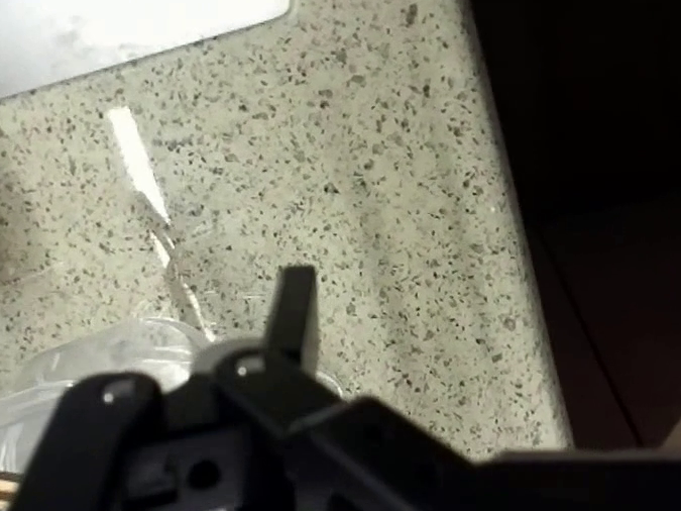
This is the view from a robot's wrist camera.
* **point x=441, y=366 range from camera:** 446 mm
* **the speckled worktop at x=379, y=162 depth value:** 416 mm
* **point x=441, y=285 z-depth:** 432 mm
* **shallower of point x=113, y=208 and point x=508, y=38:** point x=113, y=208
